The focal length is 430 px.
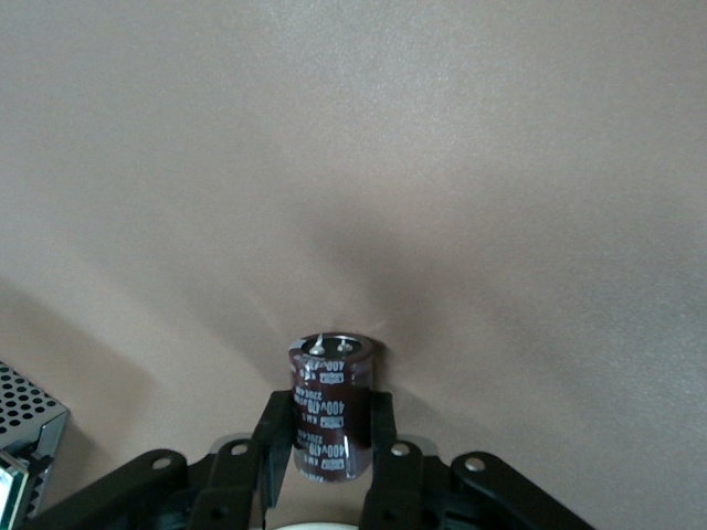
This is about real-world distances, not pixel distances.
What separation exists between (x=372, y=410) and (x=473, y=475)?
0.047m

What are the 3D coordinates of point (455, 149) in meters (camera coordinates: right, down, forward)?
(0.033, -0.040, 0.142)

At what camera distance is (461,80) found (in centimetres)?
13.8

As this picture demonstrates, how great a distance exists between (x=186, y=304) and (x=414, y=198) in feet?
0.349

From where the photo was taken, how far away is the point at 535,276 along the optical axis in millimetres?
145

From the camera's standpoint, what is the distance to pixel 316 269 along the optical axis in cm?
16.4

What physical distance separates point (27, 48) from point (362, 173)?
151 mm

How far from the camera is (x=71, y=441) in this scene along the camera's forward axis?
218 mm

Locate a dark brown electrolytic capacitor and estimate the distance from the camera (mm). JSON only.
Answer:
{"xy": [330, 400], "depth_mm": 143}

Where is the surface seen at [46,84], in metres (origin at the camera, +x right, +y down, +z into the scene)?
(-0.129, -0.077, 0.177)

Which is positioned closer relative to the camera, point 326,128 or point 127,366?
point 326,128

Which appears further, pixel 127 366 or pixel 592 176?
pixel 127 366

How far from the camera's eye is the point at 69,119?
17.7 cm

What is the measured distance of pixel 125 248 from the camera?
0.184 metres

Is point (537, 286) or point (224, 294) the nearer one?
point (537, 286)

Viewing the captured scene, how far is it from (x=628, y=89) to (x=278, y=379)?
16.0 centimetres

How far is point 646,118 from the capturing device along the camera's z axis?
12.7cm

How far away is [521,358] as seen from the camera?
15.2 centimetres
